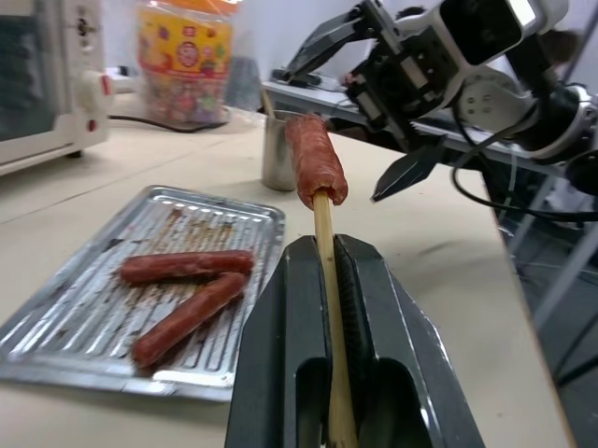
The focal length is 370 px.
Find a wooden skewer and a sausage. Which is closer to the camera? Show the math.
Wooden skewer: pixel (341, 422), depth ≈ 6.5 cm
Sausage: pixel (219, 293), depth ≈ 22.8 cm
Comparison: 6.5 < 22.8
Closer to the camera: wooden skewer
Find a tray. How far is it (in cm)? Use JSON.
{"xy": [71, 335], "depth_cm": 20.4}
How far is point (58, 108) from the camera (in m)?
0.364
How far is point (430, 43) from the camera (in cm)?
21.0
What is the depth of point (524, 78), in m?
0.202
